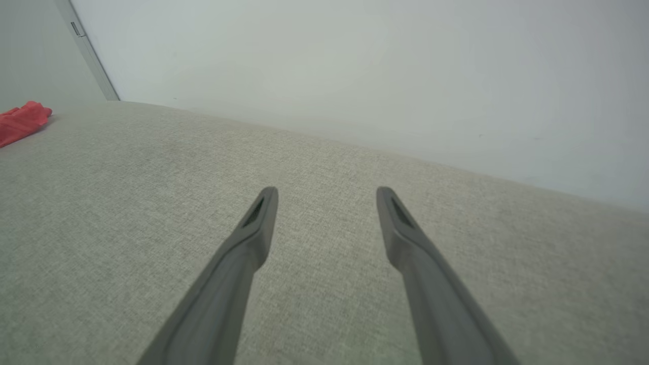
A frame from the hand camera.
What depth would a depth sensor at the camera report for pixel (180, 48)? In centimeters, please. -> 52.7
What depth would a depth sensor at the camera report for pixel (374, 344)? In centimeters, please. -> 11.3
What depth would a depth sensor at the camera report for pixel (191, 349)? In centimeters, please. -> 5.3
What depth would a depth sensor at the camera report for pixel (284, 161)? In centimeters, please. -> 24.2
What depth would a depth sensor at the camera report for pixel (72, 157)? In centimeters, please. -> 25.2
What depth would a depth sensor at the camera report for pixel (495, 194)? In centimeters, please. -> 20.6
